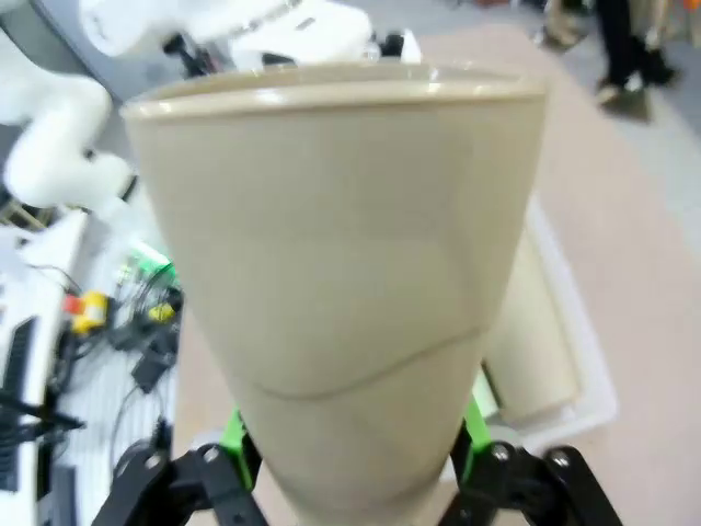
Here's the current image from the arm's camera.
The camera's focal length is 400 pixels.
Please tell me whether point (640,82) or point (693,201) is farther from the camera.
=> Point (640,82).
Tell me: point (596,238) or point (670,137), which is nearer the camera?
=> Point (596,238).
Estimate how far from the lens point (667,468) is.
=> 22.1 centimetres.
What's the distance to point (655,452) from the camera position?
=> 23.2 centimetres.
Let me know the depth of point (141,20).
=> 21.0 centimetres.
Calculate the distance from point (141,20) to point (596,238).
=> 43.1 centimetres.
